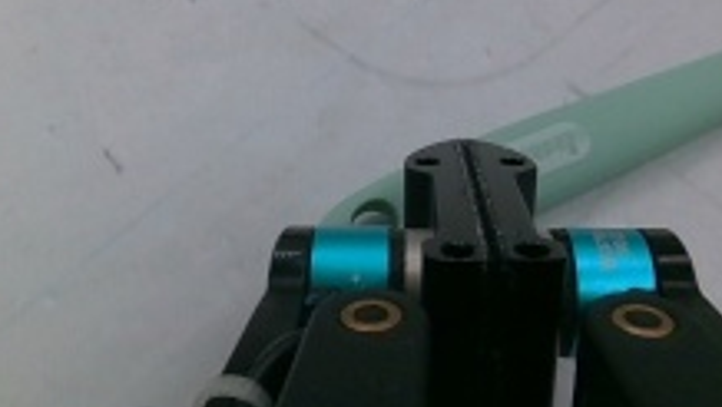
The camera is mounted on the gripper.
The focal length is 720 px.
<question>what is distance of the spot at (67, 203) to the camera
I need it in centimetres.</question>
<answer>Depth: 12.0 cm.</answer>
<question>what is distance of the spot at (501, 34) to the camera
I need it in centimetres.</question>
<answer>Depth: 13.5 cm.</answer>
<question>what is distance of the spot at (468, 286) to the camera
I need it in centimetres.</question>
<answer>Depth: 7.3 cm.</answer>
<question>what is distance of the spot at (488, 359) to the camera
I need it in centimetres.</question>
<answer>Depth: 7.6 cm.</answer>
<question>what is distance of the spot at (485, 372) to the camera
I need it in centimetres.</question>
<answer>Depth: 7.6 cm.</answer>
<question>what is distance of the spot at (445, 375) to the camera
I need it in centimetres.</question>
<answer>Depth: 7.6 cm.</answer>
